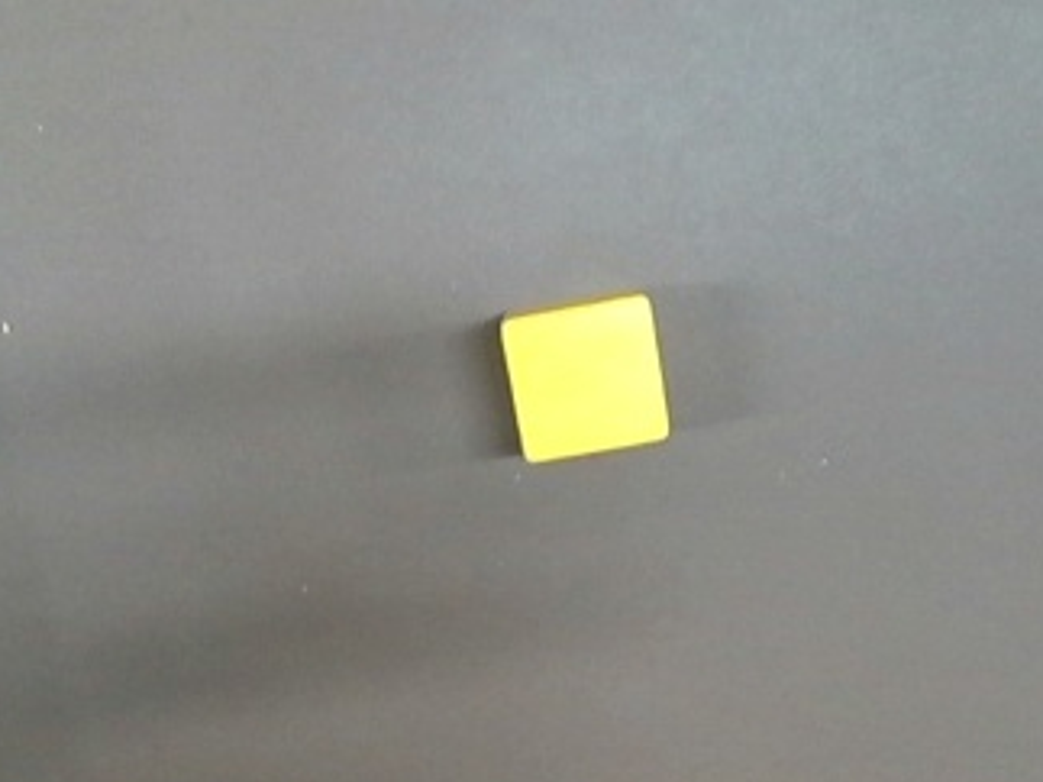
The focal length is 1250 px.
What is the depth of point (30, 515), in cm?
48.5
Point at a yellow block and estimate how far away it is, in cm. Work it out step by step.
Pixel: (586, 360)
Endpoints: (573, 304), (599, 450)
Span in the image = √((599 - 573)² + (450 - 304)²) = 148 px
Real span ≈ 5.0 cm
Depth = focal length × real span / span in the image = 1250 × 5.0 / 148 = 42.2 cm
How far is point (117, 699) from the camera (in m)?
0.501
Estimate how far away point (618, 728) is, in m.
0.498
